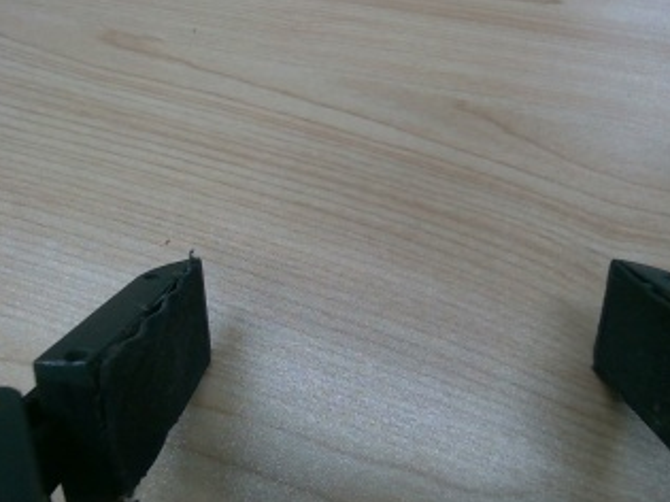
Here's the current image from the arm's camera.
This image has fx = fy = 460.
the point at [488, 141] distance to camera ... 12.6 centimetres
estimated depth of the point at [511, 405] ... 9.4 centimetres
foreground pick, the point at [105, 288] vs the point at [330, 90] ... The point at [105, 288]
the point at [39, 318] camera distance ... 10.9 centimetres
camera range to the point at [483, 215] ... 11.5 centimetres
the point at [656, 73] distance to camera ... 13.5 centimetres
